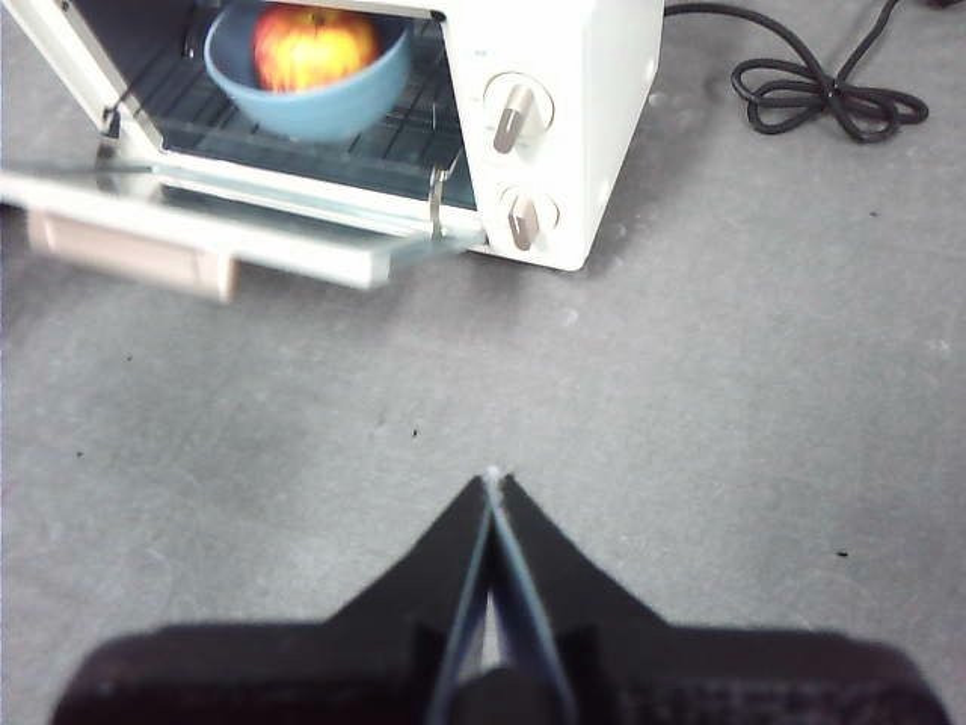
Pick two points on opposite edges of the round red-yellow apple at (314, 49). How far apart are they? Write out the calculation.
True span ≈ 7.4 cm
Edges: (254, 49), (381, 49)
Span in the image = 381 - 254 = 127 px
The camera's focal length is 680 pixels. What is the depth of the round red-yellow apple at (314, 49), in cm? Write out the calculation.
Depth = focal length * true span / span in the image = 680 * 7.4 / 127 = 39.6 cm
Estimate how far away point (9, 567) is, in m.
0.404
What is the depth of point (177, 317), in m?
0.488
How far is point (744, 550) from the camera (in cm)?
36.6
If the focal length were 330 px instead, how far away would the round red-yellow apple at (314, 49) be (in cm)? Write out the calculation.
Depth = focal length * true span / span in the image = 330 * 7.4 / 127 = 19.2 cm
